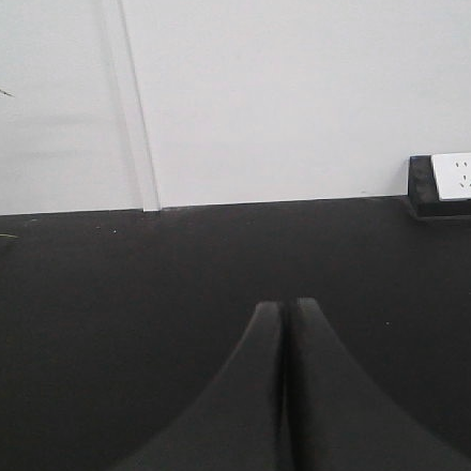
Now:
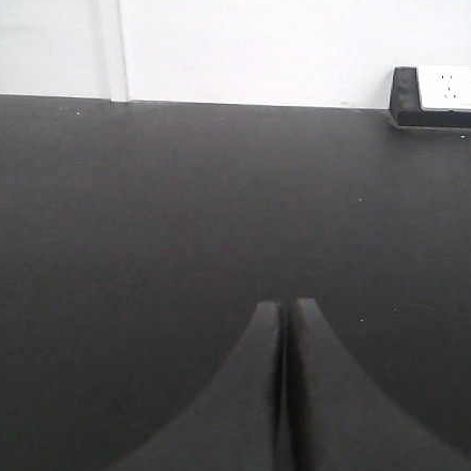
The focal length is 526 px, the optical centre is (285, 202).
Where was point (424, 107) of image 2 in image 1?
[442, 198]
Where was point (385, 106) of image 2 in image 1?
[403, 192]
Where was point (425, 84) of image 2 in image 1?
[441, 173]
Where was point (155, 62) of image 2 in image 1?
[182, 172]
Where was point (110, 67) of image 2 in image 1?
[140, 181]
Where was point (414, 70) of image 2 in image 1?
[429, 158]
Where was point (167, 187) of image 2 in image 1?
[203, 322]
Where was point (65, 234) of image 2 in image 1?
[115, 393]
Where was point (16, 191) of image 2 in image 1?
[66, 339]
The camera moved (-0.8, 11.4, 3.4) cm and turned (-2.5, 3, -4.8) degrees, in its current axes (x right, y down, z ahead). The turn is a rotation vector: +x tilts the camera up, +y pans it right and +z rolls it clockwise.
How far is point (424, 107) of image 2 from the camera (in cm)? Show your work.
Same point in image 1: (442, 198)
Lens distortion: small
Corrected for the turn = (442, 198) rotated by (2.5, -3, 4.8) degrees = (413, 187)
Disparity in y = 187 - 107 = 80 px
Pixels from centre = 187 - 202 = -15 px
Depth = (focal length * move down - pixels from centre * move ahead) / disparity = (526 * 11.4 - (-15) * 3.4) / 80 = (5996.4 - (-51)) / 80 = 6047.4 / 80 = 75.6 cm
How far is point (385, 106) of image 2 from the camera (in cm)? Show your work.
Same point in image 1: (403, 192)
Lens distortion: small
Corrected for the turn = (403, 192) rotated by (2.5, -3, 4.8) degrees = (376, 178)
Disparity in y = 178 - 106 = 72 px
Pixels from centre = 178 - 202 = -24 px
Depth = (focal length * move down - pixels from centre * move ahead) / disparity = (526 * 11.4 - (-24) * 3.4) / 72 = (5996.4 - (-81.6)) / 72 = 6078 / 72 = 84.4 cm
